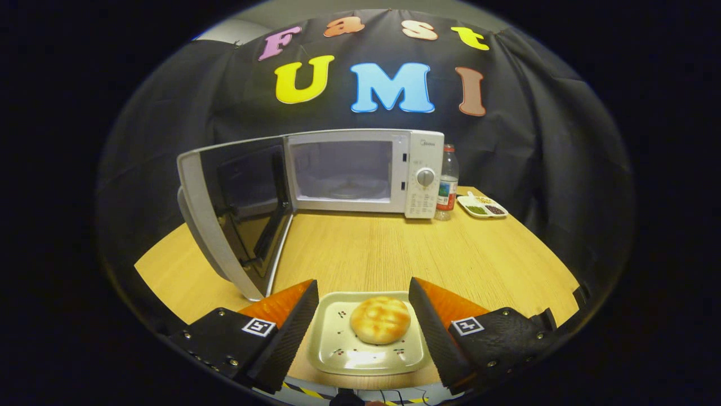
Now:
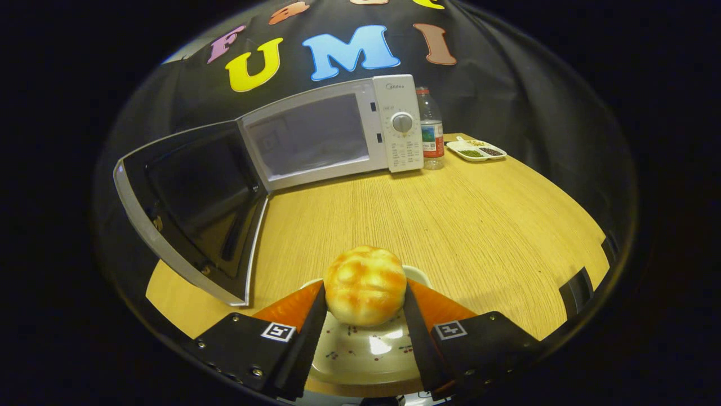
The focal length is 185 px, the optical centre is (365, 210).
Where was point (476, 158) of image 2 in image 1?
[480, 215]
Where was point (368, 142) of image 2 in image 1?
[393, 187]
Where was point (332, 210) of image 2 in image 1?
[351, 239]
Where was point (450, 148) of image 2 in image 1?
[460, 202]
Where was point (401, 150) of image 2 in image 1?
[419, 201]
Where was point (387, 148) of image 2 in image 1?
[408, 197]
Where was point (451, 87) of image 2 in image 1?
[474, 141]
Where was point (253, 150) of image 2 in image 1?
[291, 170]
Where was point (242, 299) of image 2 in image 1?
[264, 296]
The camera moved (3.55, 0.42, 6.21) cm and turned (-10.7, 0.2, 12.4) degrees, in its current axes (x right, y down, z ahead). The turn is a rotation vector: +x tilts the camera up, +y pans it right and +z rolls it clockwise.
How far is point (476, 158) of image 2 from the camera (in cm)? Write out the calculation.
In image 1: (480, 215)
Lens distortion: too large to triangulate
Depth by eye ≈ 38.2 cm
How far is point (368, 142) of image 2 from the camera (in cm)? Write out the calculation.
In image 1: (393, 187)
Lens distortion: too large to triangulate
Depth by eye ≈ 35.4 cm
